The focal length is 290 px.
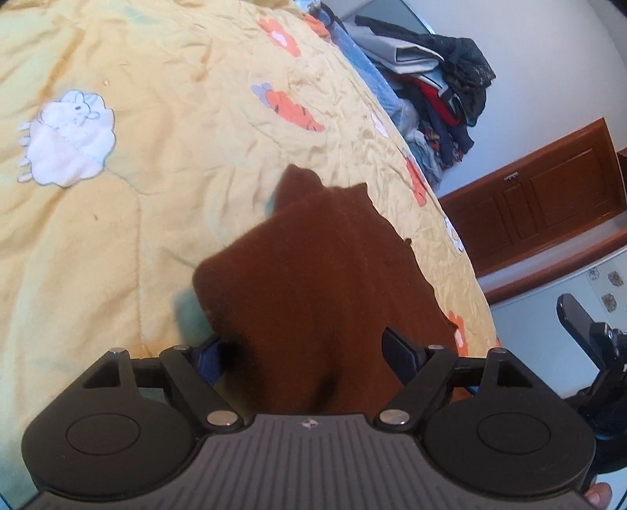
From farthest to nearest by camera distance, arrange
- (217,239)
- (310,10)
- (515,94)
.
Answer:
(515,94) > (310,10) > (217,239)

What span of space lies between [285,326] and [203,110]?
0.167 meters

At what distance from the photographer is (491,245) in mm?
2310

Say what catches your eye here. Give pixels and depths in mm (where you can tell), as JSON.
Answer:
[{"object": "brown garment", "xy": [321, 283]}, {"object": "wooden door", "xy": [541, 196], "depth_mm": 1882}, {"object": "yellow quilt", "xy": [157, 220], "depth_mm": 140}]

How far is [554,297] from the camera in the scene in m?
1.124

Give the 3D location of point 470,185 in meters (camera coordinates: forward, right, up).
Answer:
(2.133, 1.349, 0.637)

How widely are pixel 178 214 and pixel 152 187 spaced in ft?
0.073

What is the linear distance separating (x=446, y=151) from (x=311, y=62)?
1.729m

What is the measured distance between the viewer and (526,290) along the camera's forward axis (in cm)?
130.8

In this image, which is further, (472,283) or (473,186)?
(473,186)

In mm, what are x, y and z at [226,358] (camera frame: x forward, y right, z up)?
(127, -38, -45)

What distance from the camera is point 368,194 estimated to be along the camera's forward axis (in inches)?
13.77

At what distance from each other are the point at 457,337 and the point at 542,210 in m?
2.404

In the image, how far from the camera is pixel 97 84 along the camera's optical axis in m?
0.125

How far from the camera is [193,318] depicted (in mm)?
138

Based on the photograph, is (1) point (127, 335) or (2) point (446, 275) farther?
(2) point (446, 275)

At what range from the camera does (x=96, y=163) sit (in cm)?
12.0

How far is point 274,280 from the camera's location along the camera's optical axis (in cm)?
15.4
